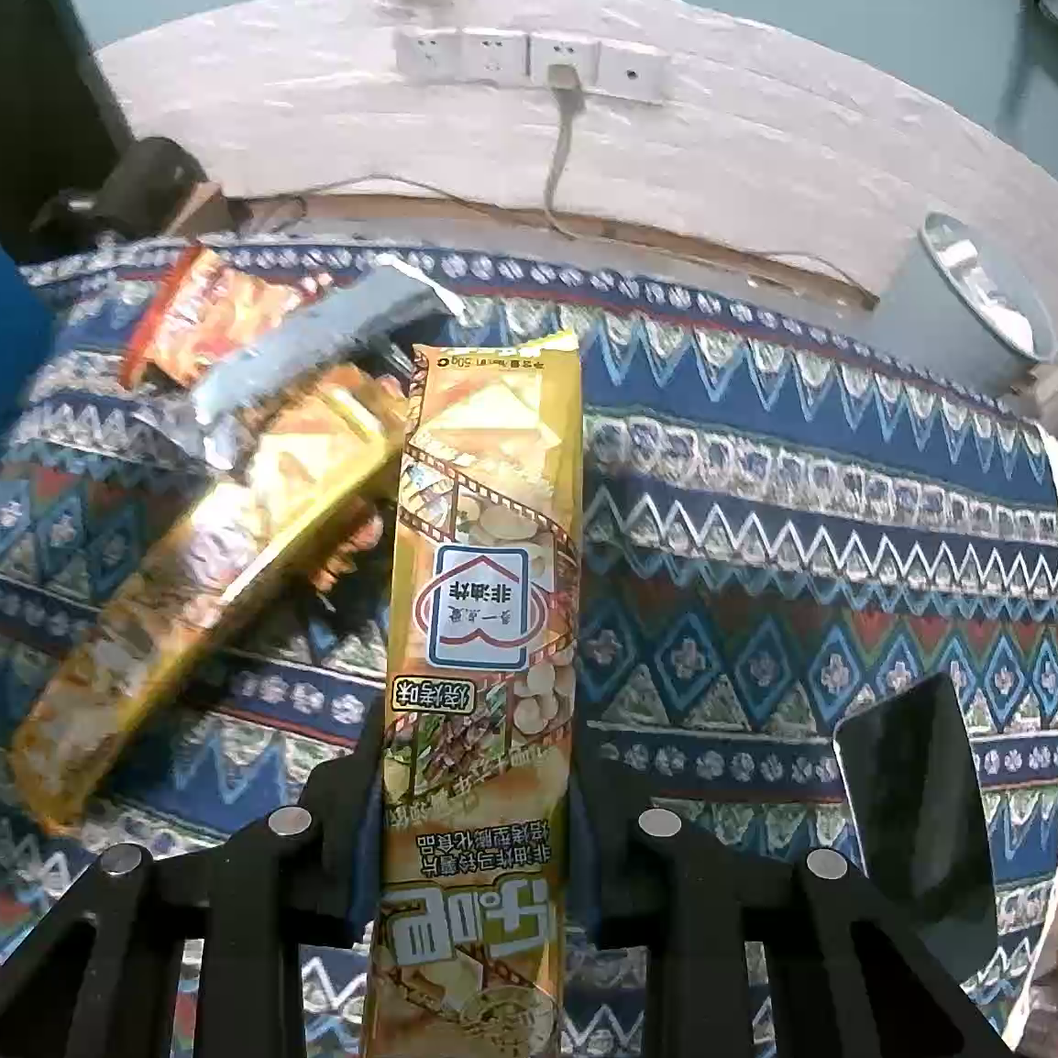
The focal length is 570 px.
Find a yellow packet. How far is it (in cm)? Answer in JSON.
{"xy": [460, 1048], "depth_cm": 7.3}
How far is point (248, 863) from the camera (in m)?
0.067
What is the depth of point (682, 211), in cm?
66.2
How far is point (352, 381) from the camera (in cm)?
18.5
